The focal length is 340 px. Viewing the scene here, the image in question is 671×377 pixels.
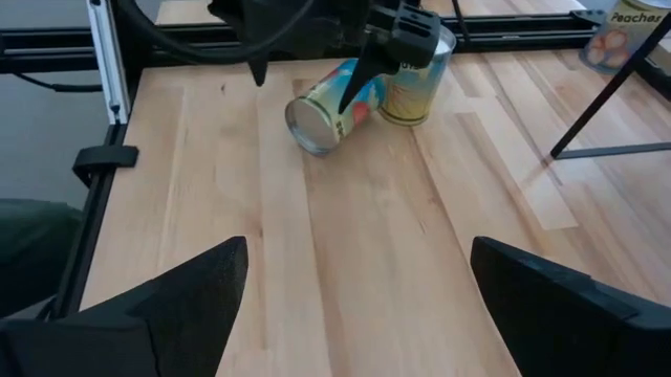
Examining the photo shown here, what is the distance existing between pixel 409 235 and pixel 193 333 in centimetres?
27.6

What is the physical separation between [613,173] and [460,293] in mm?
258

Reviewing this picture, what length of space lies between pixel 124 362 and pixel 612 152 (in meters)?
0.522

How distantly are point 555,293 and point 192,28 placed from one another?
54.6 centimetres

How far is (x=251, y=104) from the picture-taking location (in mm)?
425

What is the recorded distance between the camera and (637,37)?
463mm

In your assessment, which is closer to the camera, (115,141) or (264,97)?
(115,141)

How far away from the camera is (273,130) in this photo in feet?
1.315

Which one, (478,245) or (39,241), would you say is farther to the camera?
(39,241)

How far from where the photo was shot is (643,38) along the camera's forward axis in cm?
46.3

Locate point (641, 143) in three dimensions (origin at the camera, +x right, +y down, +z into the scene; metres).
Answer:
(0.385, -0.059, 0.425)

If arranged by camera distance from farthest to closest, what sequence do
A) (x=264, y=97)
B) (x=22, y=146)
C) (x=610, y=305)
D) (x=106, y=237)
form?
(x=22, y=146) > (x=264, y=97) > (x=106, y=237) > (x=610, y=305)

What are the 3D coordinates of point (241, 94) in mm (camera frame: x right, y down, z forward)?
(-117, -123, 435)

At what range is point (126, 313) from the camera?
0.198 ft

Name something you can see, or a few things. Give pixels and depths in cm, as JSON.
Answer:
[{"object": "upright yellow can", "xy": [413, 78], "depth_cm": 36.5}]

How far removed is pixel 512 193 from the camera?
1.204 feet

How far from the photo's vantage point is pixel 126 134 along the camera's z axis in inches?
15.16

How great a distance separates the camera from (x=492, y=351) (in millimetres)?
271
